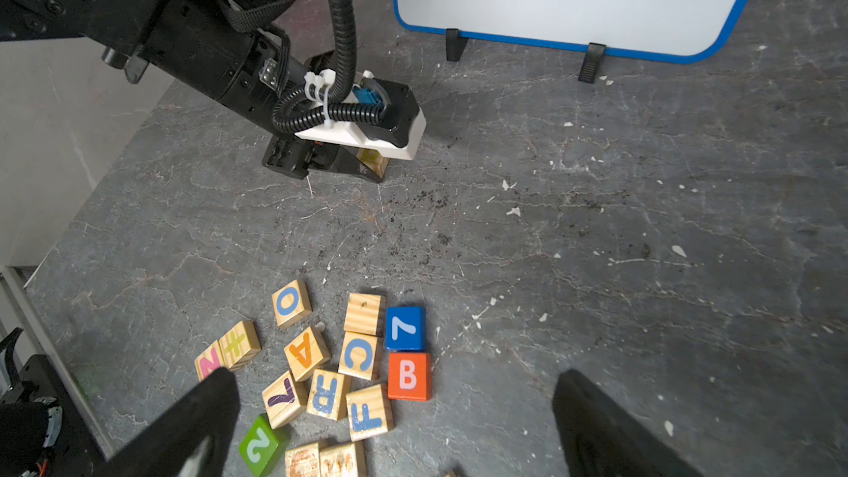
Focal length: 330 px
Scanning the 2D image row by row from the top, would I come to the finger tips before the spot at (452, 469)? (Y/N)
Y
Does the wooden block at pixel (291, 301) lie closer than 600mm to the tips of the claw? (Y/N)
Y
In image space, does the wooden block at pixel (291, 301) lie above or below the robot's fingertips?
above
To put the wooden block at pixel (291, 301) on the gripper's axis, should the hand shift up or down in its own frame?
down
